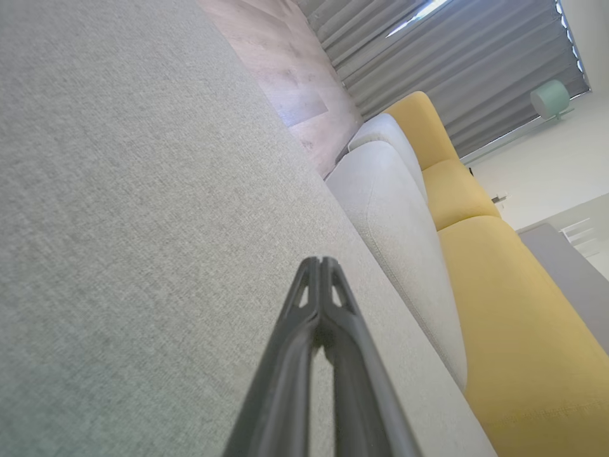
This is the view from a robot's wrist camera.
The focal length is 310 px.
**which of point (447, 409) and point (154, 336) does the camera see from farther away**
That would be point (447, 409).

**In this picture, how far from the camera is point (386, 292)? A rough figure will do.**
Depth: 40 cm.

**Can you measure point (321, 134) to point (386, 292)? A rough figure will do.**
About 160 cm.

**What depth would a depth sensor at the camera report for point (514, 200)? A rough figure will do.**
Its depth is about 204 cm.

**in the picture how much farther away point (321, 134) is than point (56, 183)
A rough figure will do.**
Just about 174 cm.

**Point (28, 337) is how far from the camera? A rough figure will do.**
It's 10 cm away.

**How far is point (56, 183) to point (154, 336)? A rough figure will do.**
About 8 cm.

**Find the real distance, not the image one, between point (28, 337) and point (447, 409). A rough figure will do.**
Straight line: 43 cm.

